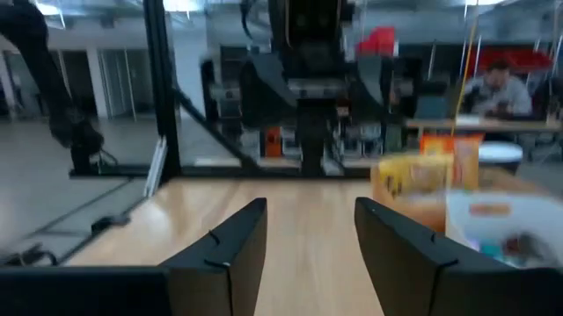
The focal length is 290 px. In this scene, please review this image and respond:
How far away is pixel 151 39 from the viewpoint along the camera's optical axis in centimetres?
65.3

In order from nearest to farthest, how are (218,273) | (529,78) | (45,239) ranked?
(218,273), (45,239), (529,78)

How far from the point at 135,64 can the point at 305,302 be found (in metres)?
5.03

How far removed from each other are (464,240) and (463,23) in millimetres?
4619

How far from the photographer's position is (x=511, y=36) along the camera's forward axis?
382.4 centimetres

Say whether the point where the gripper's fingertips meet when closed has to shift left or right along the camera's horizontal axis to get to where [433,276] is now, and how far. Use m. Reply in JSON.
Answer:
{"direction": "right", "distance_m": 0.021}

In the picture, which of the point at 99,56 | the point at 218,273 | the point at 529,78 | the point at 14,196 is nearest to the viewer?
the point at 218,273

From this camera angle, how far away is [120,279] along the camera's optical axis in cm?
3.5

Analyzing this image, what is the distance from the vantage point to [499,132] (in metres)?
1.99

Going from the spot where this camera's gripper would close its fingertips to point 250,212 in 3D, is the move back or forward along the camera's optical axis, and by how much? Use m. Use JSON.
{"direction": "back", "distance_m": 0.019}

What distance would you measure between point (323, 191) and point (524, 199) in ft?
1.16

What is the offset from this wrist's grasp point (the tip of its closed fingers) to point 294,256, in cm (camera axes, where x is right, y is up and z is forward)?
(0.6, -12.2, 30.0)

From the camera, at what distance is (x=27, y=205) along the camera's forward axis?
8.206 ft

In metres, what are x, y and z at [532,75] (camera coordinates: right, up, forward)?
(2.855, 0.955, 3.230)

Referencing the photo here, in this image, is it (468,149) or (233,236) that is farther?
(468,149)

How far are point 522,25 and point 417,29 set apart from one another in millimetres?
1374

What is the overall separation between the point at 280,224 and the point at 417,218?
222mm

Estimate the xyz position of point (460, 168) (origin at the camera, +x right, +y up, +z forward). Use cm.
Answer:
(33.4, -1.8, 53.3)

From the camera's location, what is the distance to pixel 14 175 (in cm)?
326.6

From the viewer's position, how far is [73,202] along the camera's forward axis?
2.55m

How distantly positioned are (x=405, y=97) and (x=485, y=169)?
46.2 centimetres

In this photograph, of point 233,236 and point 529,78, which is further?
point 529,78

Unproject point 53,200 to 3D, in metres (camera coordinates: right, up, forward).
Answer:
(-2.118, -0.382, 2.599)

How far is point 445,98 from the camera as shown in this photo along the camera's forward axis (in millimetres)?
2077

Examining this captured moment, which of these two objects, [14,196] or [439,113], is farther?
[14,196]

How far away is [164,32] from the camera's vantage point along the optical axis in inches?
25.73

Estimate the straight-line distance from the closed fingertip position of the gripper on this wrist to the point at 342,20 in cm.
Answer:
19.0
